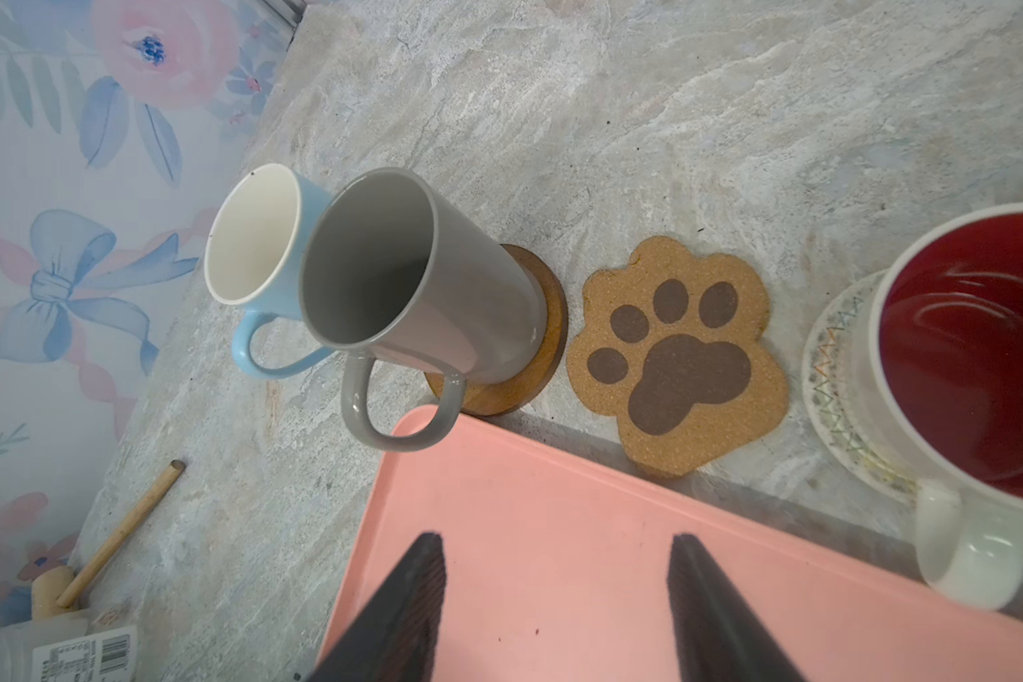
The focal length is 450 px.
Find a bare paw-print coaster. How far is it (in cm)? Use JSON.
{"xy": [672, 366], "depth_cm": 24.9}
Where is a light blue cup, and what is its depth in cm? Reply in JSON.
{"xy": [273, 207], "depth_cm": 29.9}
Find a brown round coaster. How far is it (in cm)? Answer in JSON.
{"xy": [488, 400], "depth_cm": 28.5}
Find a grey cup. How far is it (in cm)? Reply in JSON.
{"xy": [430, 299], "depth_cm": 18.5}
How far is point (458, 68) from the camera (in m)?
0.399
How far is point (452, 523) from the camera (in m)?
0.280
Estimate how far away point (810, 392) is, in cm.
21.8
